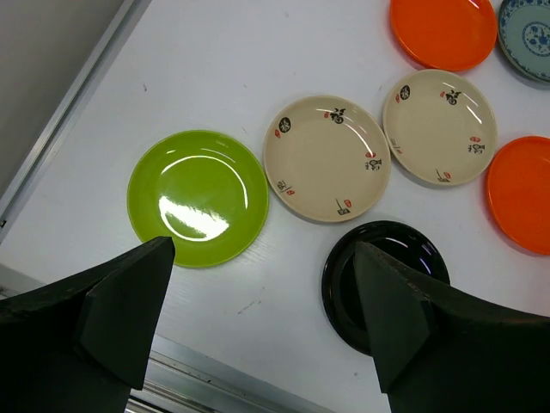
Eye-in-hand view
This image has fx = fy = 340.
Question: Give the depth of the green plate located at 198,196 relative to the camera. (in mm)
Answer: 374

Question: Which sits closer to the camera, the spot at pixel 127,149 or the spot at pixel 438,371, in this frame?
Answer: spot at pixel 438,371

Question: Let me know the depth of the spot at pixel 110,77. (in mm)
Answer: 389

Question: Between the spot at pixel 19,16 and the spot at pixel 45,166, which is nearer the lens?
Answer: spot at pixel 19,16

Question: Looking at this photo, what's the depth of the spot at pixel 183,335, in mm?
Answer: 355

